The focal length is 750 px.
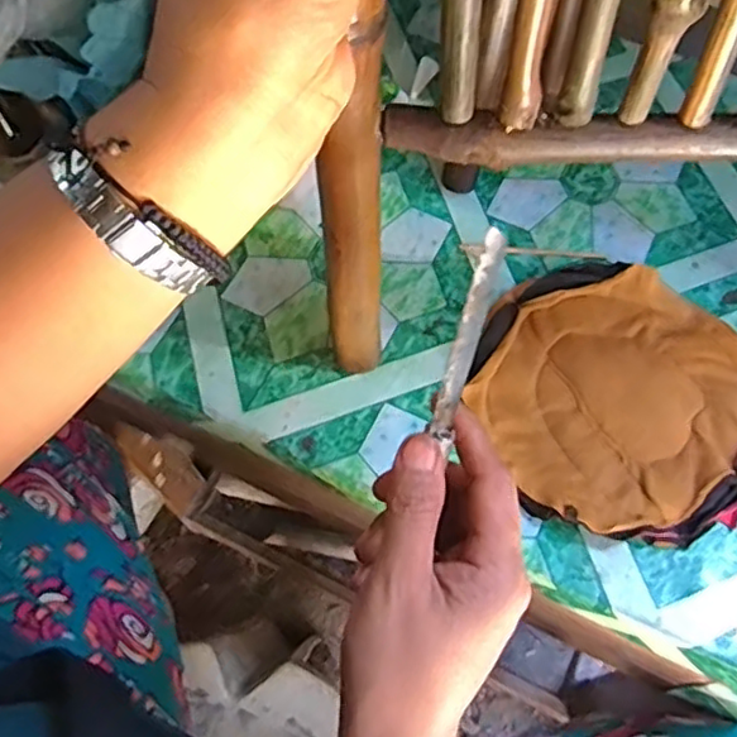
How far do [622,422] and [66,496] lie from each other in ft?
1.263

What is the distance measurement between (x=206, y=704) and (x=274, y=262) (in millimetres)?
326

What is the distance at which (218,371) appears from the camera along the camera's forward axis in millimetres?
453

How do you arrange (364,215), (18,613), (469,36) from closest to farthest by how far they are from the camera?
(469,36) → (364,215) → (18,613)

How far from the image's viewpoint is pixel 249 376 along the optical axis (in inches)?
17.68

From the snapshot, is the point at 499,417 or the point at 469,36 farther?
the point at 499,417

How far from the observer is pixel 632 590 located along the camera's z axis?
0.396 meters

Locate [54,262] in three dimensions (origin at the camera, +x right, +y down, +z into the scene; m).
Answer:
(-0.092, -0.032, 0.224)

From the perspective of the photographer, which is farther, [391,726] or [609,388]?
[609,388]

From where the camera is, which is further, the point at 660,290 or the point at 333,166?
the point at 660,290

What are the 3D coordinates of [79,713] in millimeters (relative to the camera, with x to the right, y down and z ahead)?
(-146, 174, 395)

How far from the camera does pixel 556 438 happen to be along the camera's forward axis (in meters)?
0.423

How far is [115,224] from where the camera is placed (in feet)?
0.700

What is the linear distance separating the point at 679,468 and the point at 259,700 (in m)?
0.344

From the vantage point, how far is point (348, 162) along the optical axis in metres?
0.302

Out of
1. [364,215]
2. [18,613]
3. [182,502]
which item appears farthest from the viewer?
[182,502]

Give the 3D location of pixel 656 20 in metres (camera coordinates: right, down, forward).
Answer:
(0.097, -0.117, 0.245)

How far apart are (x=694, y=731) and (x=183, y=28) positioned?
0.479 metres

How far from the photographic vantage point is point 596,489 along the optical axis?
0.408m

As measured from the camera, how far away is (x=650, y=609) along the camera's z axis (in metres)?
0.392

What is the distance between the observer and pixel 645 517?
1.307 feet

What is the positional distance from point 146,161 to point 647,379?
323 mm

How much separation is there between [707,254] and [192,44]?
0.393 m
